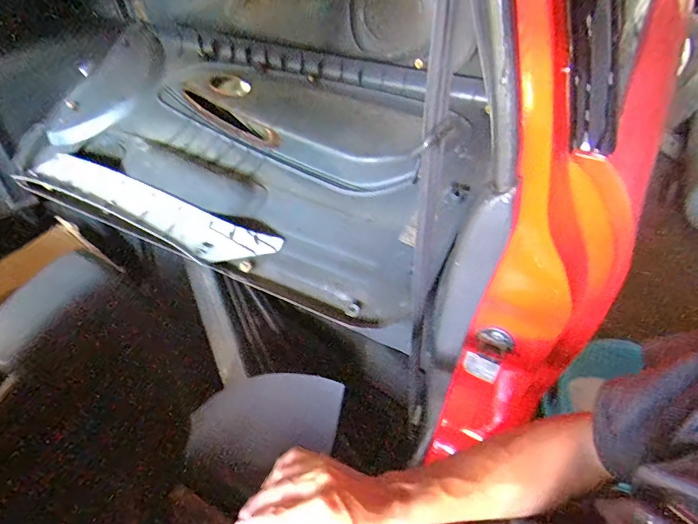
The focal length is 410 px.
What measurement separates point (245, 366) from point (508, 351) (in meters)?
0.49

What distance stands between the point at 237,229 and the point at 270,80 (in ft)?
1.41

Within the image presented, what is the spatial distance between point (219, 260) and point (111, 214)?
29.5 cm

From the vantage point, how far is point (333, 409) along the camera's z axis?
761 millimetres

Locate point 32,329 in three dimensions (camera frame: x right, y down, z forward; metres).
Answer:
(-0.581, 0.124, 0.753)

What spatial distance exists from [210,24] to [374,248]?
82.9cm

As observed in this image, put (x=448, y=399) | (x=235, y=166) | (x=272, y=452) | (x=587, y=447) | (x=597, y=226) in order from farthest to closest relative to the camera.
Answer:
(x=235, y=166), (x=272, y=452), (x=448, y=399), (x=597, y=226), (x=587, y=447)

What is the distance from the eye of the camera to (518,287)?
1.634 feet

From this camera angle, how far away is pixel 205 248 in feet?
2.76

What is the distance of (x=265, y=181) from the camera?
938 mm

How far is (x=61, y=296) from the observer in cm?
77.9

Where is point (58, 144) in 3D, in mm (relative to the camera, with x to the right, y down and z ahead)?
(-837, -337, 1183)

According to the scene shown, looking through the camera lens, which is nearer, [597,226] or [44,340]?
[597,226]

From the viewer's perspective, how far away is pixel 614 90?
338 millimetres

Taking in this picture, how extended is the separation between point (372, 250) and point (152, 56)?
939mm

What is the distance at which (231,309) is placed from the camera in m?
0.85

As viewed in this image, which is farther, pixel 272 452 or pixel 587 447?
pixel 272 452

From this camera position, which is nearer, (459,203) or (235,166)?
(459,203)

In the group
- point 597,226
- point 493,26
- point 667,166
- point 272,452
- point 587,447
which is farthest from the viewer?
point 667,166

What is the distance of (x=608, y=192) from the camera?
0.41 metres

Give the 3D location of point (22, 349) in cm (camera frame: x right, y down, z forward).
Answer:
(-59.0, 15.7, 74.2)

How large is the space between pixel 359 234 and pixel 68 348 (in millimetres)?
595

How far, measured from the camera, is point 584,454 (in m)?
0.36
